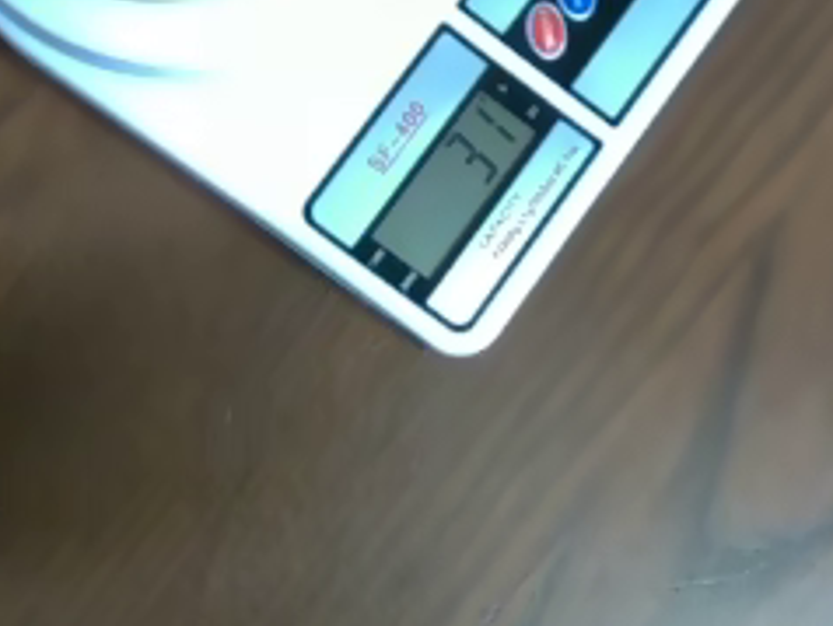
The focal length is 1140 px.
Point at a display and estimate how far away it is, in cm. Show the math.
Pixel: (467, 169)
Endpoints: (400, 256), (509, 111)
Size in pixels = sqrt((509 - 400)^2 + (256 - 111)^2) = 181 px
True size: about 5.1 cm
Distance from the camera = focal length * true size / size in pixels = 1140 * 5.1 / 181 = 32.1 cm
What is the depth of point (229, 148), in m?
0.31
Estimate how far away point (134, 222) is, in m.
0.33
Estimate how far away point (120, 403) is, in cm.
31.8
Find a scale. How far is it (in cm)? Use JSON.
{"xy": [411, 89], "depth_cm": 31.0}
